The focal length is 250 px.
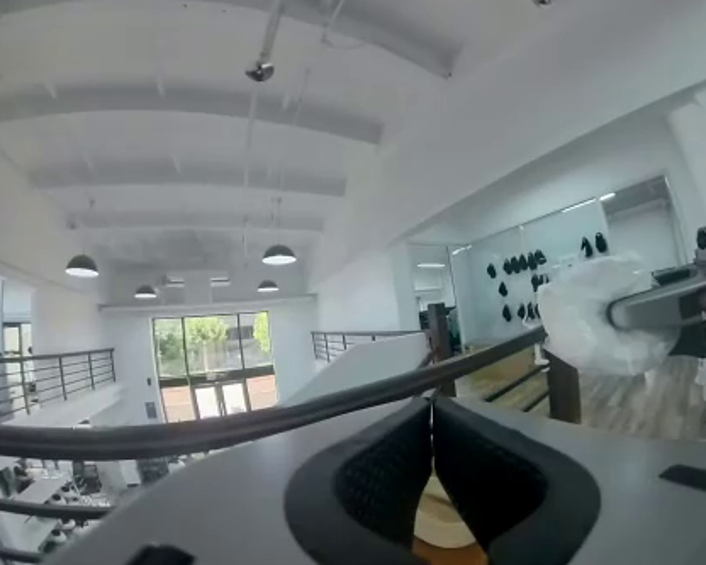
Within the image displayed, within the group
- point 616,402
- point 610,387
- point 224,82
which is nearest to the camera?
point 616,402

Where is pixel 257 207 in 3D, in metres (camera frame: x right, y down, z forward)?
(-1.875, -1.401, 4.907)

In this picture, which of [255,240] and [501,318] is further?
[255,240]

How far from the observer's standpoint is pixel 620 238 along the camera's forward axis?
3.478m

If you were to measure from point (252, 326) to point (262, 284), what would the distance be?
136.0 centimetres

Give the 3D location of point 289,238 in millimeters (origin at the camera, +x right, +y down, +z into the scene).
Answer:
(-1510, -1020, 6122)

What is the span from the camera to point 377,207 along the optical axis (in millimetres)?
3422

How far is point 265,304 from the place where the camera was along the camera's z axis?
21.390 feet

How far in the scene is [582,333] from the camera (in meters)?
0.135

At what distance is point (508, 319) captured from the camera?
11.400ft

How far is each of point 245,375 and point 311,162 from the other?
224.26 inches

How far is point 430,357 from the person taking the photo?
243.0 cm

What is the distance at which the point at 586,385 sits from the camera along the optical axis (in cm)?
198.7

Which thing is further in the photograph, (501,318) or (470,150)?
(501,318)

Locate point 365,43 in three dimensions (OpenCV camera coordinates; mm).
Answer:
(-24, -2021, 1718)

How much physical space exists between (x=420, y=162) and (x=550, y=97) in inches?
58.75

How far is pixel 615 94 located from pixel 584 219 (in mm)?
2141

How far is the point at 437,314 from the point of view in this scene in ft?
8.026

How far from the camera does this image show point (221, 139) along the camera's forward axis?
313.5cm

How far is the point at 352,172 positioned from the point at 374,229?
4.427 feet

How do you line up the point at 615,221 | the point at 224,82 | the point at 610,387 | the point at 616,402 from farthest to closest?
the point at 615,221 > the point at 224,82 > the point at 610,387 > the point at 616,402

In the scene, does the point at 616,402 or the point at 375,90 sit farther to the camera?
the point at 375,90

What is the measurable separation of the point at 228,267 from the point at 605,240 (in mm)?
7177
